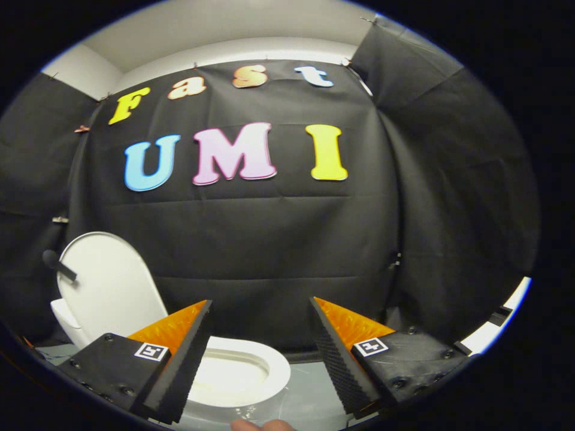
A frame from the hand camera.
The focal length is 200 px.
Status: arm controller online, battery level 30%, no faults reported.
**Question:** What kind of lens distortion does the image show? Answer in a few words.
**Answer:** Wide, circular fisheye distortion

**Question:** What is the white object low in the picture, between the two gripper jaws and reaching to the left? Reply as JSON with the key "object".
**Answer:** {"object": "toilet"}

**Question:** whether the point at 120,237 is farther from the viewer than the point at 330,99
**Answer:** no

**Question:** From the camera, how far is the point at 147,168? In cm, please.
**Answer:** 80.4

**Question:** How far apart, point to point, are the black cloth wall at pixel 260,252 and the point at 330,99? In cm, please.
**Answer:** 97.9

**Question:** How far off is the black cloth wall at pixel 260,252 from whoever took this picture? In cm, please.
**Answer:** 78.2

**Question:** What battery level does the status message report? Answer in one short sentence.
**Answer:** The battery level is reported as 30%.

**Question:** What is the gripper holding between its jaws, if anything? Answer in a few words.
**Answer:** Nothing, the jaws are open

